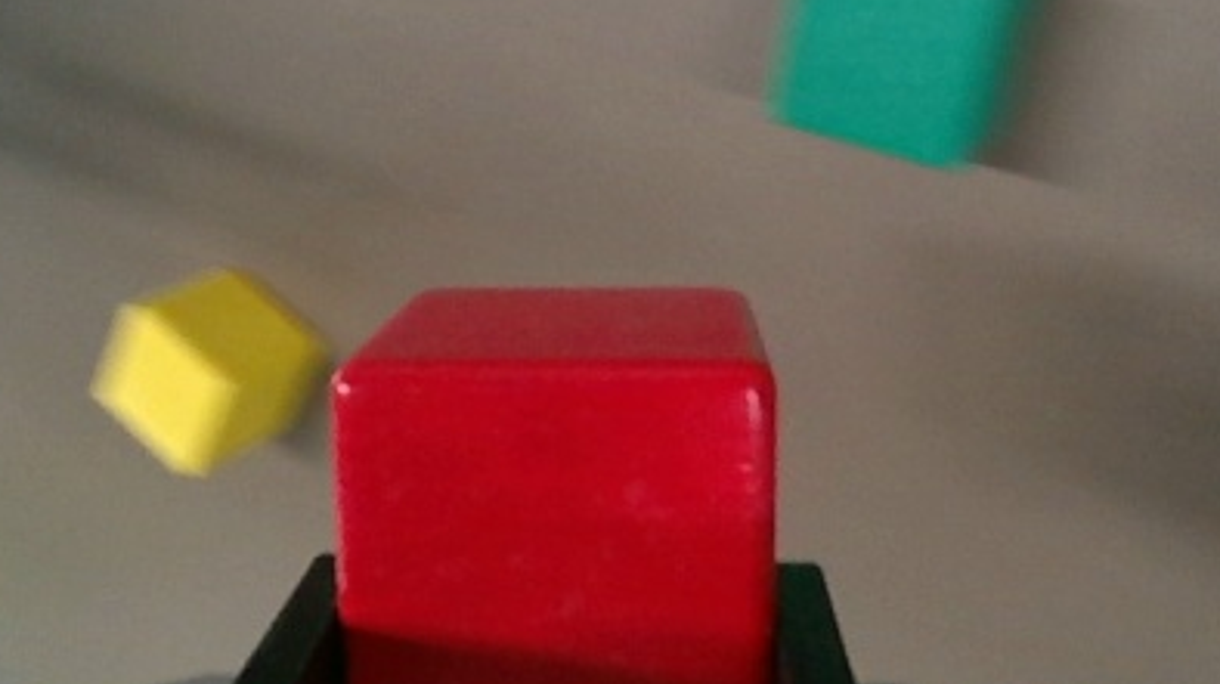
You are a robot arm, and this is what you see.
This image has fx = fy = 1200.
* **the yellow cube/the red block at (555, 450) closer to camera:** The red block
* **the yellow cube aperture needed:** 74 mm
